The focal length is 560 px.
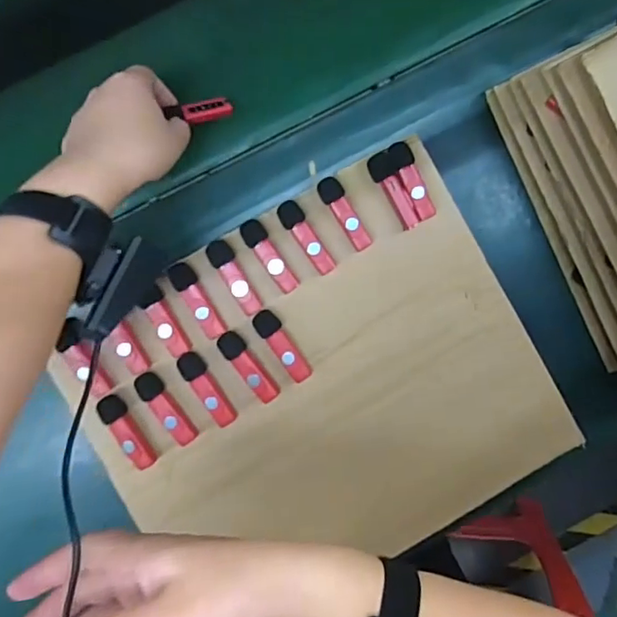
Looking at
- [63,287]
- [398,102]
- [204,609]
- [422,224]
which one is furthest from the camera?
[398,102]

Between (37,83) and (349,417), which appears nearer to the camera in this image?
(349,417)

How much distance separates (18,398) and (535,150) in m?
0.432

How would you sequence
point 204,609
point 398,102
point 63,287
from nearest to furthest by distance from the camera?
point 204,609 → point 63,287 → point 398,102

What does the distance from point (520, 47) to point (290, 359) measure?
1.193ft

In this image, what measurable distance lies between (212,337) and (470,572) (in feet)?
3.391

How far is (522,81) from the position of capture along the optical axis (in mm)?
443

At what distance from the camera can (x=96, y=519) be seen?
0.569 metres

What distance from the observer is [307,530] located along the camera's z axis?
1.529ft

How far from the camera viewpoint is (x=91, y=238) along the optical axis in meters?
0.348

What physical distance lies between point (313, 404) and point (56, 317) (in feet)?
0.696

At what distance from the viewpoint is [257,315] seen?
0.453 m

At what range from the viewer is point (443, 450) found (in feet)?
1.543

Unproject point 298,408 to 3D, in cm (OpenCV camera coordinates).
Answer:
(-0.7, 8.0, 46.9)

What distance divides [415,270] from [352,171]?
0.098 meters

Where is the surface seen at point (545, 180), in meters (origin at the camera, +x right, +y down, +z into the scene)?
(0.218, -0.116, 0.482)

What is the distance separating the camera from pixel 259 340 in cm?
46.1

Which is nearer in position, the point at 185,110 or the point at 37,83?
the point at 185,110

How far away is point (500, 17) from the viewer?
497 millimetres

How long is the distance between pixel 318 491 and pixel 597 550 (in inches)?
42.00

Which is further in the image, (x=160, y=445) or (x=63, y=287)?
(x=160, y=445)

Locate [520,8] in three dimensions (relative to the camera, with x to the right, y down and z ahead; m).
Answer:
(0.204, -0.289, 0.493)

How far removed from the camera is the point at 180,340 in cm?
45.7
